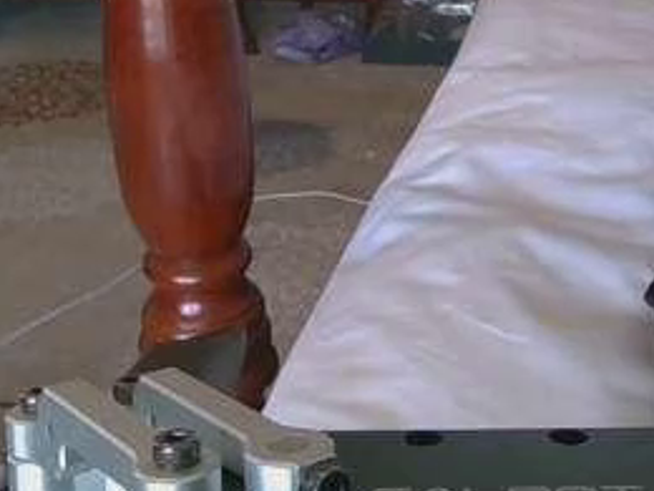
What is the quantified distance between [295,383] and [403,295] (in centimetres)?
7.3

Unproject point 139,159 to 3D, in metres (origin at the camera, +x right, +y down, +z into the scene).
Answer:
(-0.126, -0.059, 0.686)

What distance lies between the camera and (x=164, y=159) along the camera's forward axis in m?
0.683

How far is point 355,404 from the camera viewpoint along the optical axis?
0.415 metres

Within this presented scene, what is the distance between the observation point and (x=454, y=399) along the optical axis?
40.7 cm

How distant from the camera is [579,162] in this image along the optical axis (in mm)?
627

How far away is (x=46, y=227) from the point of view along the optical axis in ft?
6.723

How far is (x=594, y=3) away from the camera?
0.985 metres

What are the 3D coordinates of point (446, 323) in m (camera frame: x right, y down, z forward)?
(0.055, 0.035, 0.457)

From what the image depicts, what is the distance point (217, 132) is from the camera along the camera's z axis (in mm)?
684

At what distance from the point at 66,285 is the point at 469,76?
118.1cm

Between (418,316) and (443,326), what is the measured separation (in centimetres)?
1.5

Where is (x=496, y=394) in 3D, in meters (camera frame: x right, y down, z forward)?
(0.070, 0.059, 0.409)

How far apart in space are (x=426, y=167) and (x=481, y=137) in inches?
1.94

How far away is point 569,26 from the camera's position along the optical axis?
0.903m

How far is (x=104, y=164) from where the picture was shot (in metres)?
2.335
